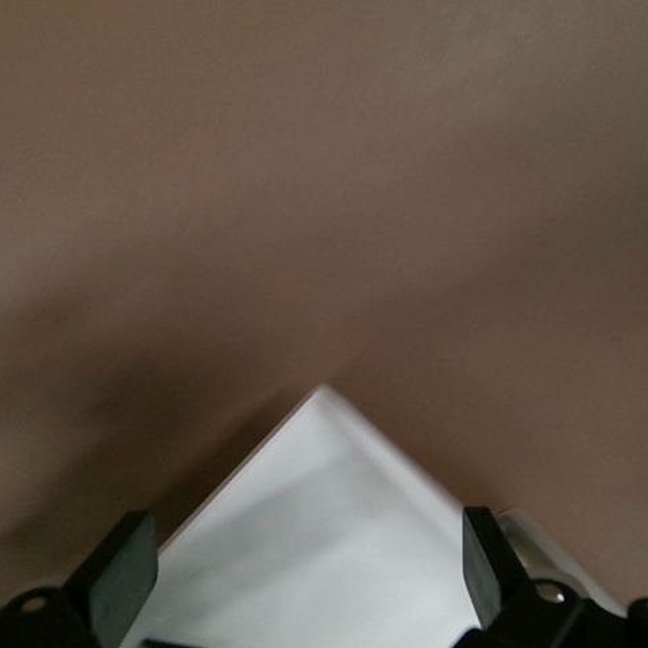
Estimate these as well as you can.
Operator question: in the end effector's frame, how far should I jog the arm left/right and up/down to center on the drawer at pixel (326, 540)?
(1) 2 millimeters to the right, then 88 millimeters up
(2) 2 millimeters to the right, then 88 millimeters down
(2)
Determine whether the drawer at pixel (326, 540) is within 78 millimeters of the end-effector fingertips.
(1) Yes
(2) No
(2)
